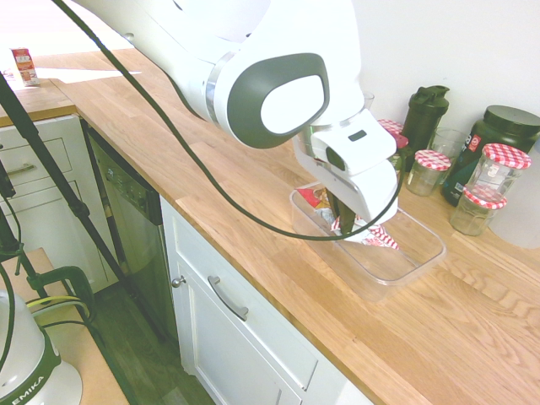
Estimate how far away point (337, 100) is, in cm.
35.2
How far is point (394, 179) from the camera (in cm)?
37.1
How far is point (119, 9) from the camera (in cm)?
29.2
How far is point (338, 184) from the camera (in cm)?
43.1
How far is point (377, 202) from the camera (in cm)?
37.4
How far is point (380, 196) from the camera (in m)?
0.372
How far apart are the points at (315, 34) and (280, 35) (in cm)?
3.5
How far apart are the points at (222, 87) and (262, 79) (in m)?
0.043
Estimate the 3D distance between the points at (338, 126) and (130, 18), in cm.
23.1
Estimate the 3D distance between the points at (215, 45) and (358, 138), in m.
0.184
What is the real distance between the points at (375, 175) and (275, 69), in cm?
16.2
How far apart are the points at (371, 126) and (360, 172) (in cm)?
5.5
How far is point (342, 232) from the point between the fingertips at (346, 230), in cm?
1.4
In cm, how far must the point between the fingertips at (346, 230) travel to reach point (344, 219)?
4.4
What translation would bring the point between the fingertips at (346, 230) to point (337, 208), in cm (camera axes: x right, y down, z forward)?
-2.3, -3.6, -3.8
